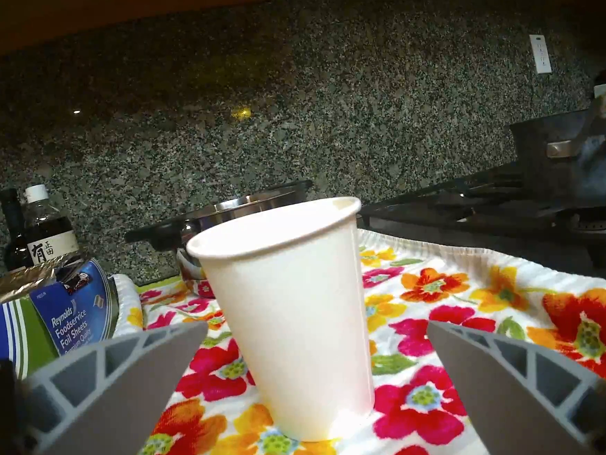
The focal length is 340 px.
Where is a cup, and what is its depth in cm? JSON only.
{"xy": [283, 272], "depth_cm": 12.9}
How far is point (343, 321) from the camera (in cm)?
14.6
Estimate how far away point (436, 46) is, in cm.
73.6
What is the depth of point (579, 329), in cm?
17.3
